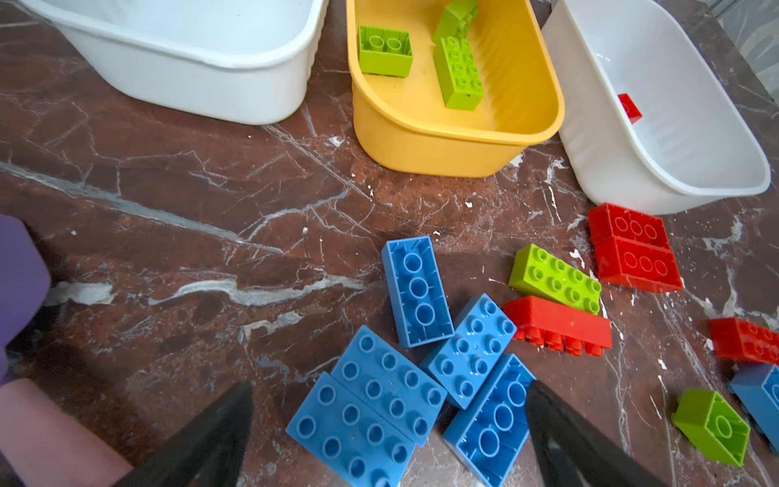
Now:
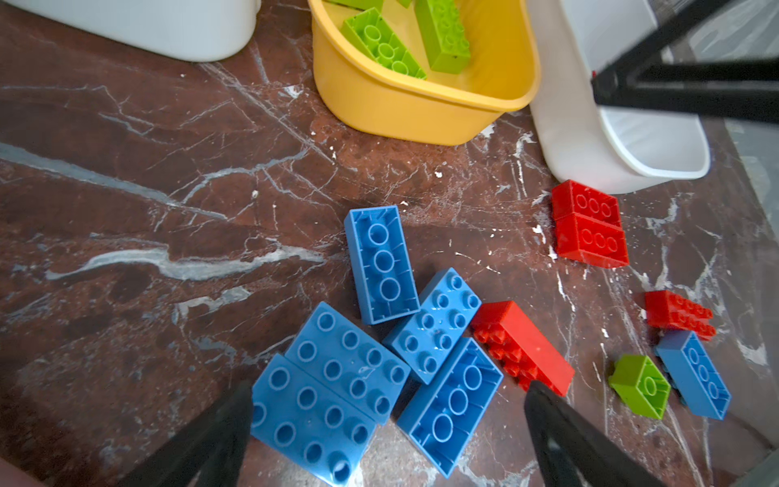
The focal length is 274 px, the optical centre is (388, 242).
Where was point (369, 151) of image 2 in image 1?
[402, 188]
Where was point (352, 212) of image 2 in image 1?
[388, 243]
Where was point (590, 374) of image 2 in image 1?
[648, 410]
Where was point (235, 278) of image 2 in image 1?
[289, 304]
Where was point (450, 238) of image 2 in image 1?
[483, 265]
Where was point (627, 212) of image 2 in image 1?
[679, 233]
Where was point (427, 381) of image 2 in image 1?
[465, 406]
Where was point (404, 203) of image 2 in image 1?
[437, 233]
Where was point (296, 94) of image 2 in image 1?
[339, 143]
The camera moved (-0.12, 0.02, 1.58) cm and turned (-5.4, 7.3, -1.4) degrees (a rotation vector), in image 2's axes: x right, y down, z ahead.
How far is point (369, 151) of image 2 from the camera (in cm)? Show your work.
Match in image 1: (402, 188)
Lens distortion: small
Corrected for the turn = (402, 188) rotated by (5.4, -7.3, 1.4) degrees = (369, 160)
Parallax in y = 160 - 151 = 9 px, too small to triangulate
Estimated depth ≈ 20.7 cm
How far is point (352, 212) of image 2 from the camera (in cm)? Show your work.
Match in image 1: (388, 243)
Lens distortion: small
Corrected for the turn = (388, 243) rotated by (5.4, -7.3, 1.4) degrees = (353, 217)
Parallax in y = 217 - 212 = 5 px, too small to triangulate
Estimated depth ≈ 16.5 cm
